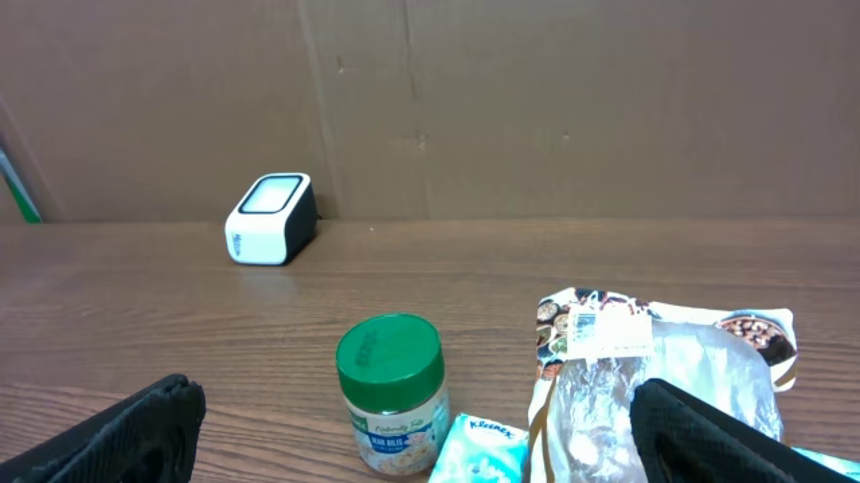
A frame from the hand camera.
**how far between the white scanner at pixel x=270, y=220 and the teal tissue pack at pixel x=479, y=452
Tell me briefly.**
Best guess: 40.3 cm.

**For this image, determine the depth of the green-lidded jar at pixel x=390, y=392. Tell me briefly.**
Maybe 24.6 cm.

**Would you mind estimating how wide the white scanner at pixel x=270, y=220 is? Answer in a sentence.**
I'd put it at 12.5 cm.

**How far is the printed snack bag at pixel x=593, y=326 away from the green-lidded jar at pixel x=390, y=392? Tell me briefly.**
13.2 cm

